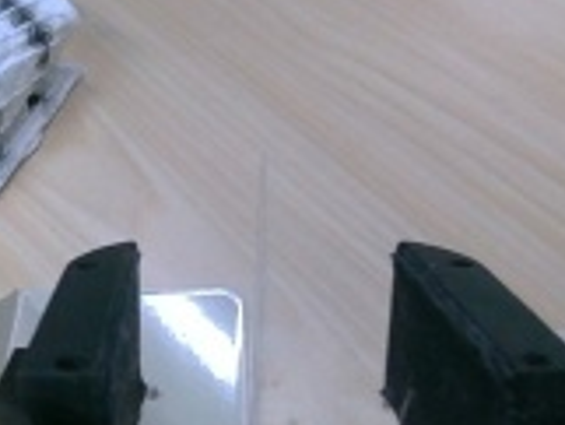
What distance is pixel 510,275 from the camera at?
10.7 in

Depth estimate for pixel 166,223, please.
11.4 in

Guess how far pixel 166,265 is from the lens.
10.9 in

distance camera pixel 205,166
12.0 in

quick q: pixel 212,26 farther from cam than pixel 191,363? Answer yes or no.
yes

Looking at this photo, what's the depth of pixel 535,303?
10.5 in

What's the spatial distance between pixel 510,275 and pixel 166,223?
4.9 in

